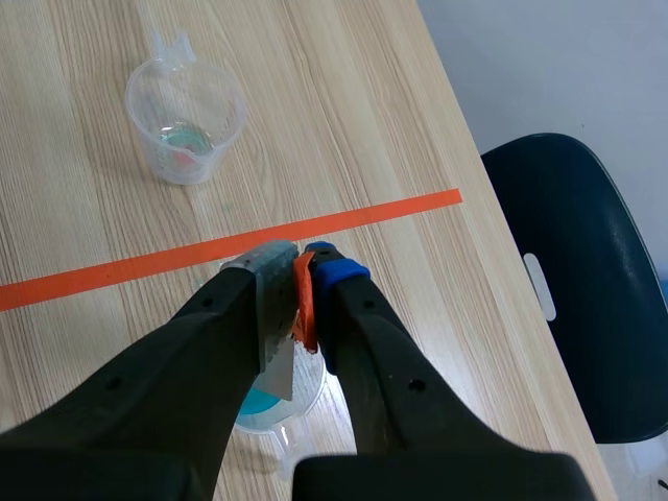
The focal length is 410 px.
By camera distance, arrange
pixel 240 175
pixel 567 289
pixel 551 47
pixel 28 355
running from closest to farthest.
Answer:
pixel 28 355, pixel 240 175, pixel 567 289, pixel 551 47

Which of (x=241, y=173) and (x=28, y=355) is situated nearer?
(x=28, y=355)

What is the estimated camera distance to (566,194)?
0.583 metres

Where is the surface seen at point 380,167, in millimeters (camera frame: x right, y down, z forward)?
(50, -101, 510)

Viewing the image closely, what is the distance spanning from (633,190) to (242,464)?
4.135 feet

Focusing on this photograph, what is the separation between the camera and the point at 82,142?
378 mm

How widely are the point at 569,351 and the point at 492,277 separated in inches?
7.44

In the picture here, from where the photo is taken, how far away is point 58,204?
1.171 ft

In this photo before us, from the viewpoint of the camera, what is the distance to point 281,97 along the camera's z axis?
478 mm

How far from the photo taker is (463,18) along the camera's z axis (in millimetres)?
918

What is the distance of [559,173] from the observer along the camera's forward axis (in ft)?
1.908

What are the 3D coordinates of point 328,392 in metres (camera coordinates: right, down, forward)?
(-0.012, 0.147, 0.413)

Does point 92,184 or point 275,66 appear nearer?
point 92,184

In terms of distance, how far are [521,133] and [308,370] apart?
1.059 metres

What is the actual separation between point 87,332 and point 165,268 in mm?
82

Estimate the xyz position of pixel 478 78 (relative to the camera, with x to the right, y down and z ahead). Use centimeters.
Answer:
(35.6, -43.7, 104.6)

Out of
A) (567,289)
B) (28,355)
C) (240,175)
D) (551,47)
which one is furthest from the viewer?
(551,47)

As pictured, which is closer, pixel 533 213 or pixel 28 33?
pixel 28 33

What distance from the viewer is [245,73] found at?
1.533 feet

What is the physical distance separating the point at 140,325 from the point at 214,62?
295 mm

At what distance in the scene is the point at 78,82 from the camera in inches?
15.35

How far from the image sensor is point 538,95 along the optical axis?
1.023 meters

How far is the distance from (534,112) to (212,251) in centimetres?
99.1
